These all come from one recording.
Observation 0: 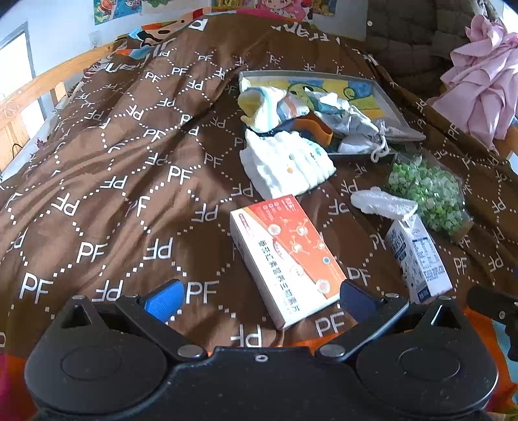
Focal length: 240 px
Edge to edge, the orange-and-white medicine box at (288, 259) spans 8.4 centimeters.
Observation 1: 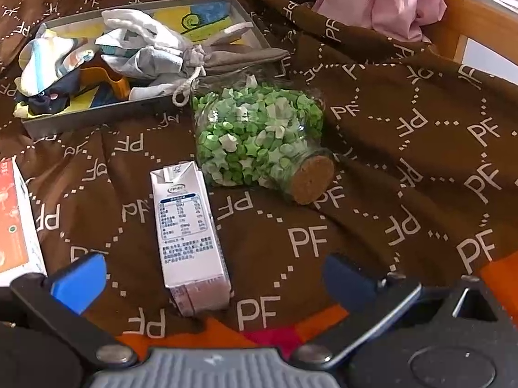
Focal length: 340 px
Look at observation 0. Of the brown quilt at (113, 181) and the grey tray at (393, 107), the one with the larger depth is the grey tray.
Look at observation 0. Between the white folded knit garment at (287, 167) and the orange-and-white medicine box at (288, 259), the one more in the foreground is the orange-and-white medicine box.
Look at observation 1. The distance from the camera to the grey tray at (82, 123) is 41.2 centimeters.
